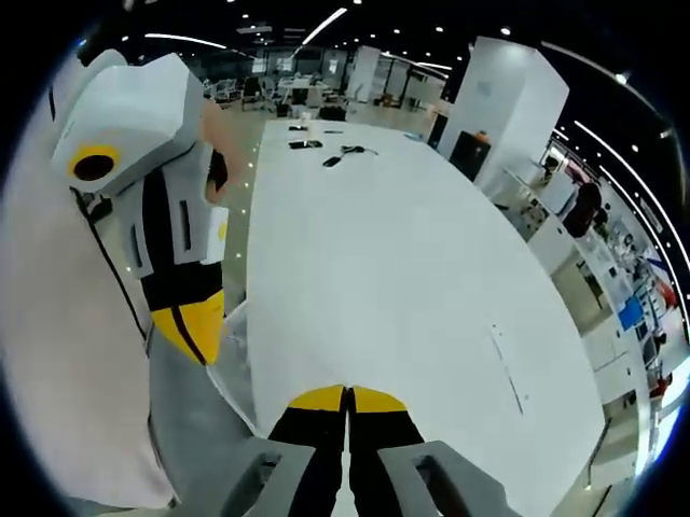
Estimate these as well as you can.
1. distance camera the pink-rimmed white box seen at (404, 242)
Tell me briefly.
This image doesn't seem to have a pink-rimmed white box in it.
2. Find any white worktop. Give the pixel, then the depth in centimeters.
(410, 280), 55.7 cm
